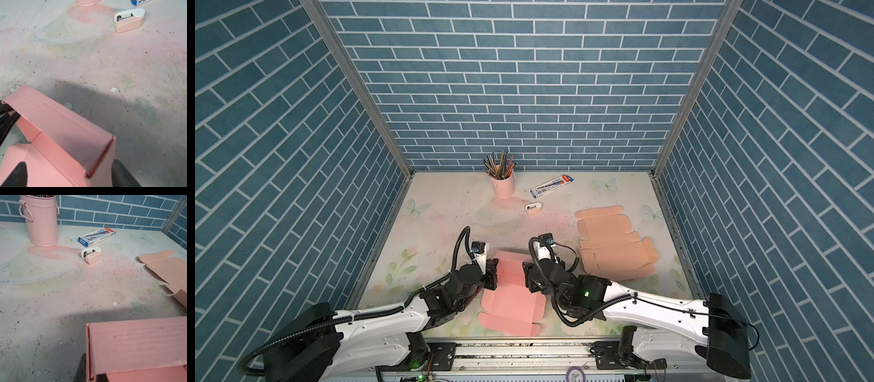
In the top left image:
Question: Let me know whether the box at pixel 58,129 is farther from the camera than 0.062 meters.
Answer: Yes.

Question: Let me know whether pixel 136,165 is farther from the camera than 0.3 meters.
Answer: No.

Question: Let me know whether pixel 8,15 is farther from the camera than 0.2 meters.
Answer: Yes.

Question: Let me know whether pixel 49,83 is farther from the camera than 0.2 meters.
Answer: Yes.

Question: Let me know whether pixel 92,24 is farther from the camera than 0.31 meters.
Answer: Yes.

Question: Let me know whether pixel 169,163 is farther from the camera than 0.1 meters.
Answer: Yes.

